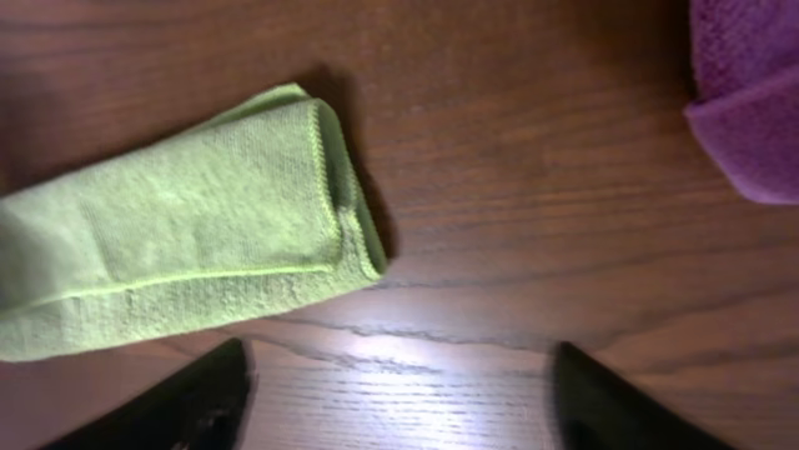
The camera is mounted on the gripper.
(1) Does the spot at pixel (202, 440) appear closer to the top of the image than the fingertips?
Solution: no
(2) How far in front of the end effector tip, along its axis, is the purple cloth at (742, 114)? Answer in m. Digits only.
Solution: 0.060
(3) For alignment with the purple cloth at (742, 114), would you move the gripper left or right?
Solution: right
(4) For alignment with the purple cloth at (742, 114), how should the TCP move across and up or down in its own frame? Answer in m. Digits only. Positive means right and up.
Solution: 0.111, 0.049
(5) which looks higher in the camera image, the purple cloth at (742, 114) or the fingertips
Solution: the purple cloth at (742, 114)
